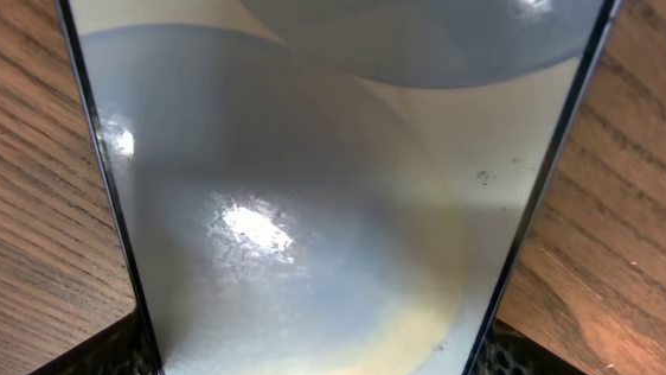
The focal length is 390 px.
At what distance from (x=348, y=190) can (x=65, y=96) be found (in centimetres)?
5.3

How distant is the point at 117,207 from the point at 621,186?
0.097 metres

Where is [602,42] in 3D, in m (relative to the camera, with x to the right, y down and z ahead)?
(0.043, -0.023, 0.064)

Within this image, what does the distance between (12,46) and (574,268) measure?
0.118 m

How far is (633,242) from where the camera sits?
0.085m

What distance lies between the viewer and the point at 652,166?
0.076m

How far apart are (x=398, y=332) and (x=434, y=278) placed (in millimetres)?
16

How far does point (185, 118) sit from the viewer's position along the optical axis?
62 mm

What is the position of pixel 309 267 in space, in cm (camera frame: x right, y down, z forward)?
(-0.5, 1.6, 7.6)

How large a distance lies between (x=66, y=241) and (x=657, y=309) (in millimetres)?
138

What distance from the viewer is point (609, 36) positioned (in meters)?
0.064

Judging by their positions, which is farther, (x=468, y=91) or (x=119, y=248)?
(x=119, y=248)

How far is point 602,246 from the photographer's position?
85 mm

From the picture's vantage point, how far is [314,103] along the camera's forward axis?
6.2 cm

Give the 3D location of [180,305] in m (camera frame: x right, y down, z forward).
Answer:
(-0.032, 0.025, 0.080)

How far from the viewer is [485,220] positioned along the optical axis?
72mm

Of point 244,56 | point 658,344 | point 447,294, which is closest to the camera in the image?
point 244,56

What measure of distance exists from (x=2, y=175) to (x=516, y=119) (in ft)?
0.318

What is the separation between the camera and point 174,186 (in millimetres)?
68

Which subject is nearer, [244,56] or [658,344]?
[244,56]

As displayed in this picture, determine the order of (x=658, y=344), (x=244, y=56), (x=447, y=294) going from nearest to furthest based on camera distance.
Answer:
(x=244, y=56) → (x=447, y=294) → (x=658, y=344)

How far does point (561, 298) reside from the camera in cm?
9.2

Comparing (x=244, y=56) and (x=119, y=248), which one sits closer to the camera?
(x=244, y=56)
